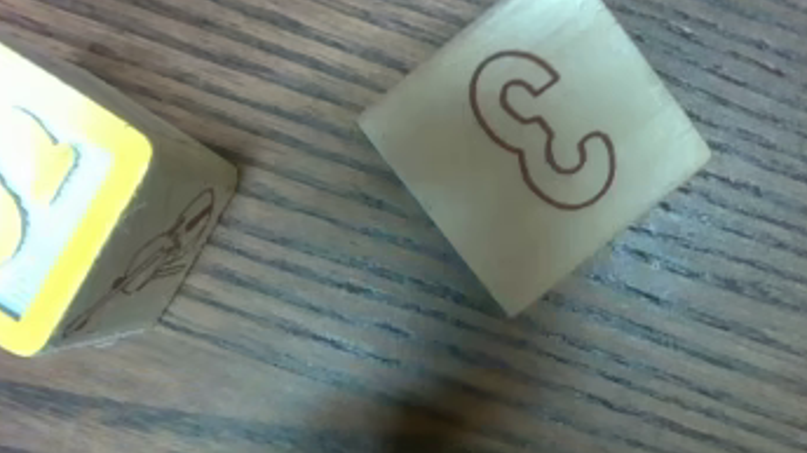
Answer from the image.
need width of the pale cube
1.2 inches.
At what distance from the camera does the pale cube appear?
3.4 inches.
